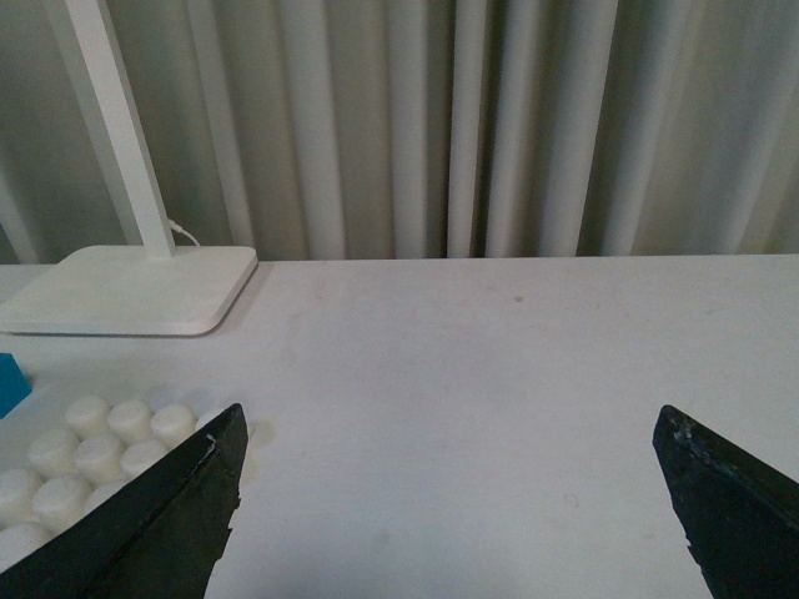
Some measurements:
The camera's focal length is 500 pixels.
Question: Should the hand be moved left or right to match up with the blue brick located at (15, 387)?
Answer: For the blue brick located at (15, 387), it's left.

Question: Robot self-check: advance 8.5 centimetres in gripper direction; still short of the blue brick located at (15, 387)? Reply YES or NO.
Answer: YES

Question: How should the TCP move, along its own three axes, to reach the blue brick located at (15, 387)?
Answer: It's 29.3 centimetres to the left, 16.5 centimetres down and 20.8 centimetres forward.

